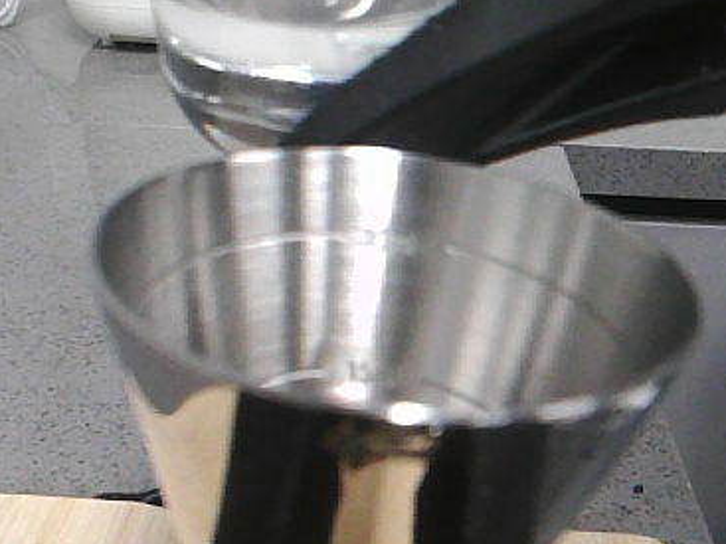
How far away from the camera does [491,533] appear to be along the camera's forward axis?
2.48 inches

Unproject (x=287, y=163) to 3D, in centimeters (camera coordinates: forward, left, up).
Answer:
(9.2, 0.7, 1.0)

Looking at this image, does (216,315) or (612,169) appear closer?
(216,315)

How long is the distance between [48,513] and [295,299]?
253mm

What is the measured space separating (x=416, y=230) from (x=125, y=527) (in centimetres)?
24.6

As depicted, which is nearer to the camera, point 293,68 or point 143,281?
point 143,281

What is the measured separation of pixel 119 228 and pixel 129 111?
0.705 m

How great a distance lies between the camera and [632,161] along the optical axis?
731 millimetres

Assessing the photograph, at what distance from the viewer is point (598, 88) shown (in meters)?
0.129

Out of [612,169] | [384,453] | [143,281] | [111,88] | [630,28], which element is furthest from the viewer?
[111,88]

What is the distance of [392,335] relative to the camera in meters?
0.099

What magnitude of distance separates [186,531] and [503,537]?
2.4 cm

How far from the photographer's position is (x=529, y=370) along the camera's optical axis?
98mm

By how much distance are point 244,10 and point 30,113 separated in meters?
0.672

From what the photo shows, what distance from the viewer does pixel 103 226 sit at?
3.01 inches

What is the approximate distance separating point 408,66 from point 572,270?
0.031 metres

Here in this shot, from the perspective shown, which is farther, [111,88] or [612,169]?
[111,88]

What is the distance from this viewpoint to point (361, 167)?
0.308 ft

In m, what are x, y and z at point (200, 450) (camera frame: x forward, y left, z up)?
(0.061, 0.010, -0.011)

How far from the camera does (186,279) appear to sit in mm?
86

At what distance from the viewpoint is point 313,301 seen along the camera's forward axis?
97 millimetres

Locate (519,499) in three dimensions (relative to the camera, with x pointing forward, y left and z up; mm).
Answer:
(61, -10, -14)

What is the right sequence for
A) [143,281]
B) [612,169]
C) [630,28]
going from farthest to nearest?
[612,169]
[630,28]
[143,281]
